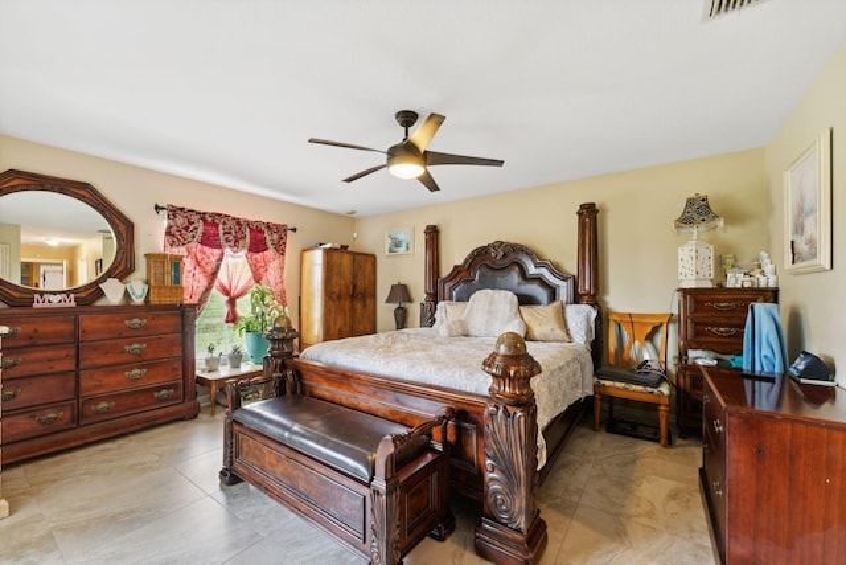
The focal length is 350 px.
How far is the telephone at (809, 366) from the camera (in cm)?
175.3
